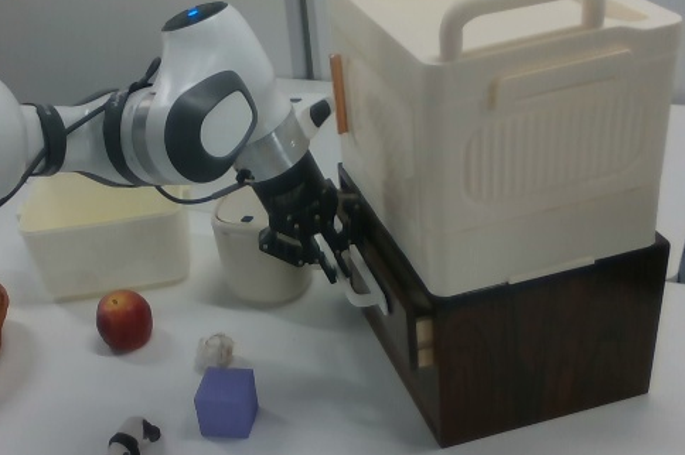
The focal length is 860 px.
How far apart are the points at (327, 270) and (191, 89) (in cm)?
31.0
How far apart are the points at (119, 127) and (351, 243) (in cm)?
30.8
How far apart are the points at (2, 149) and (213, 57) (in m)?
0.25
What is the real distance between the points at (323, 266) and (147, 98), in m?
0.31
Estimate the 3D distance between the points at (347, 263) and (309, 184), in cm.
13.4
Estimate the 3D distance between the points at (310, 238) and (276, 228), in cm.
4.2
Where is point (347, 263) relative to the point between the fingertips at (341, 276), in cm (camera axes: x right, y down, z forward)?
0.5, -1.5, -1.9
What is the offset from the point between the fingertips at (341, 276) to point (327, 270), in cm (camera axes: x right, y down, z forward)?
-1.8, -0.7, -2.0
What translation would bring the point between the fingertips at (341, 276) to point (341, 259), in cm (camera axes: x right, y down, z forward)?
-0.2, -2.0, -2.7
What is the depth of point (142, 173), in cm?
81.5
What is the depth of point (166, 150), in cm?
77.2
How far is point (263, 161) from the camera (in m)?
0.87
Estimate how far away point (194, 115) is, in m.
0.77
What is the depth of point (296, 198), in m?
0.91
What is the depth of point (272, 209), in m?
0.93
